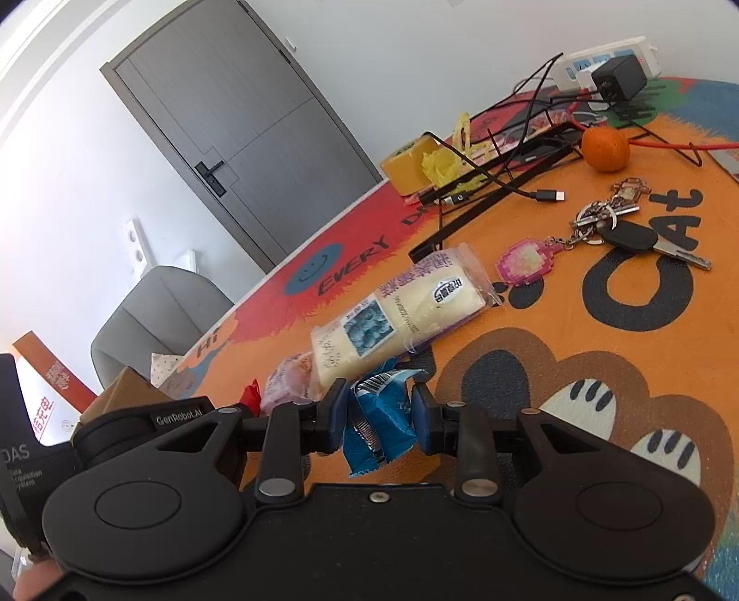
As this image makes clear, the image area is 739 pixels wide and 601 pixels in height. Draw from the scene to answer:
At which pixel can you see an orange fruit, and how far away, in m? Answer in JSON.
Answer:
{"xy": [605, 148], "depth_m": 0.203}

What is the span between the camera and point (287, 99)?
159.1 cm

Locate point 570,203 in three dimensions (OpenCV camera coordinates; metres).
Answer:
(0.144, -0.077, 0.224)

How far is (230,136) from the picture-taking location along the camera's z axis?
156.1 centimetres

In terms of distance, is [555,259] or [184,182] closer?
[555,259]

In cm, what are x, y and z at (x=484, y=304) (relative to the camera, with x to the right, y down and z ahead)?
(6.2, 0.0, 19.9)

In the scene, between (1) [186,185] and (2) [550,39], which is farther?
(1) [186,185]

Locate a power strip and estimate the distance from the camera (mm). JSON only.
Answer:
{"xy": [603, 56], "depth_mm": 275}

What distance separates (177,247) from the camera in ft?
5.452

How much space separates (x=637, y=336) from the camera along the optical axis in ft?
0.420

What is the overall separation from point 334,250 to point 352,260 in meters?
0.068

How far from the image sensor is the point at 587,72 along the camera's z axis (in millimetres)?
275

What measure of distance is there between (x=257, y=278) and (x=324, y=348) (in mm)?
1813

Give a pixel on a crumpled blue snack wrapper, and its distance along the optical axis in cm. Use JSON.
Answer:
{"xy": [381, 426], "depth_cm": 12.4}

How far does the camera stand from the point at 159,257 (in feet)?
5.379

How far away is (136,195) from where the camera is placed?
1.471 metres

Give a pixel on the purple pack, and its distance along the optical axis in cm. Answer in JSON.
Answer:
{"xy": [289, 379], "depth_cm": 23.1}

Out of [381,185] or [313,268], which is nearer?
[313,268]

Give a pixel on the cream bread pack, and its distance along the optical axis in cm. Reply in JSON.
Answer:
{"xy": [402, 315], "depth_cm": 20.3}

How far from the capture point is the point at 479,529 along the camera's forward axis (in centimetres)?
4.6

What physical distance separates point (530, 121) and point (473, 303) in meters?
0.288

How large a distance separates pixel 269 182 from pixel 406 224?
63.79 inches
